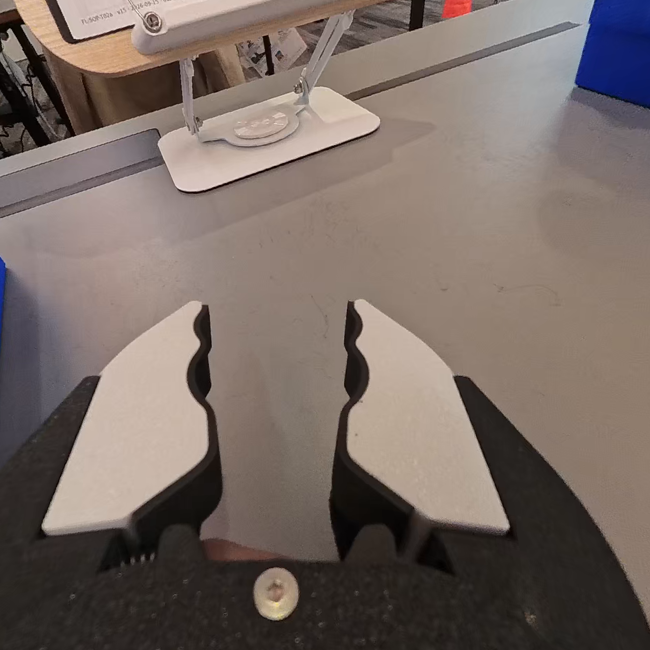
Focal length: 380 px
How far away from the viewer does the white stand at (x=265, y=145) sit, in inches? 15.8 in
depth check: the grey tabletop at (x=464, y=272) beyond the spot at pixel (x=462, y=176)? no
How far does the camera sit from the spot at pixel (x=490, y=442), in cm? 7.9 cm
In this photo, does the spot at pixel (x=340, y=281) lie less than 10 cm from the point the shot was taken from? no
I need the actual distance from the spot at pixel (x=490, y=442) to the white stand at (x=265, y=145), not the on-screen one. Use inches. 15.7 in
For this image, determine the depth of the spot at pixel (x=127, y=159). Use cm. 42.2 cm
